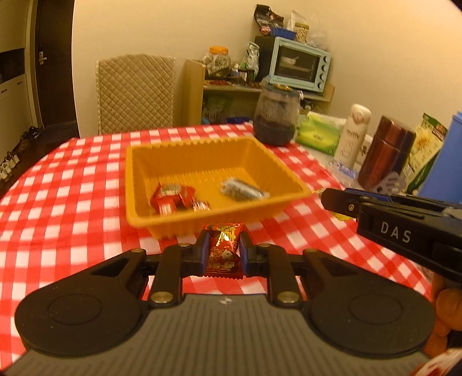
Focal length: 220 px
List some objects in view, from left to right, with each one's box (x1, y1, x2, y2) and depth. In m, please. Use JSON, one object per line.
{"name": "beige quilted chair", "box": [96, 54, 176, 134], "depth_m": 1.000}
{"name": "yellow plastic basket", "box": [125, 137, 311, 238], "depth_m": 0.449}
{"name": "glass jar", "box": [201, 46, 231, 78], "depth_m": 1.092}
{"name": "silver wrapped snack", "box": [221, 178, 270, 201], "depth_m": 0.382}
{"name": "glass jar", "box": [253, 84, 299, 146], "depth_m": 0.552}
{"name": "glass jar", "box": [294, 23, 309, 45], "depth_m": 1.031}
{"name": "green tissue pack", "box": [297, 111, 346, 156], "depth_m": 0.618}
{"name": "white bottle", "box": [334, 104, 371, 169], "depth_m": 0.504}
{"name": "white bottle", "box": [356, 134, 373, 165], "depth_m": 0.566}
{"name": "brown metal thermos", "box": [357, 116, 416, 191], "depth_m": 0.398}

